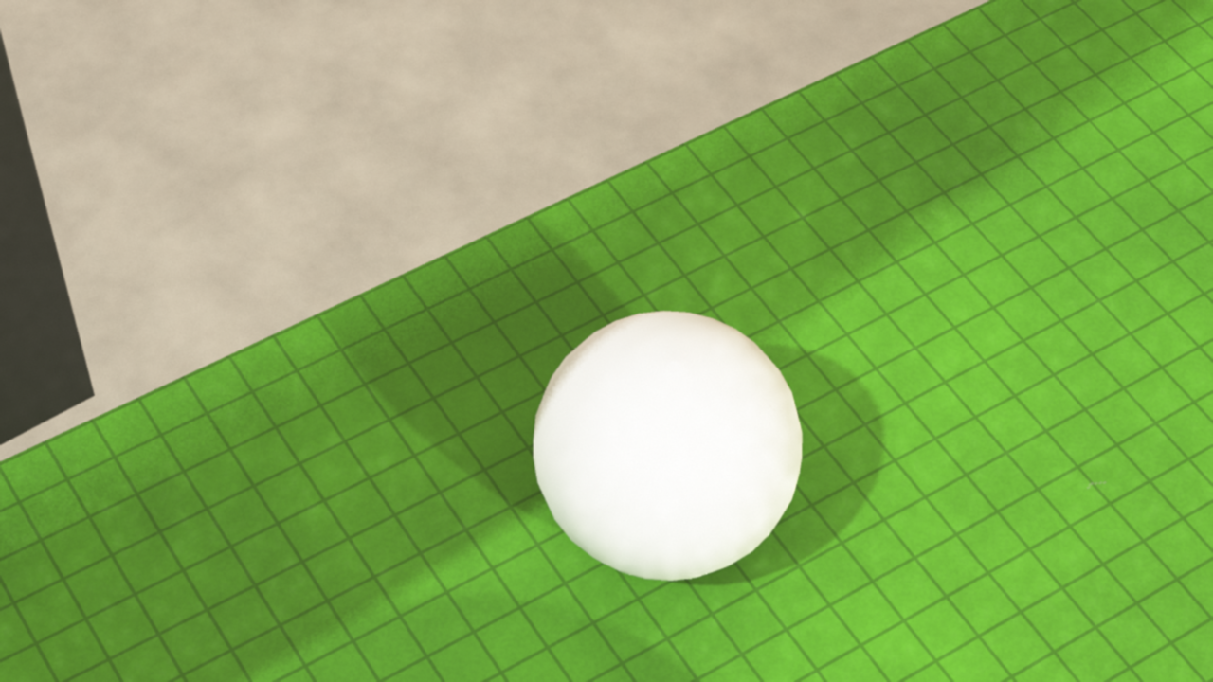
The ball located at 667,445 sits 0.40 m from the camera.
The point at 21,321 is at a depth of 0.30 m.
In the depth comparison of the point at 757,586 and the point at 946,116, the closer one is the point at 757,586.
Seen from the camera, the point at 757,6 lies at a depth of 1.48 m.
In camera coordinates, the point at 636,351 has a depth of 0.41 m.
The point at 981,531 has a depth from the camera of 0.44 m.
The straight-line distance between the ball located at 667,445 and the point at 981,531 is 0.08 m.
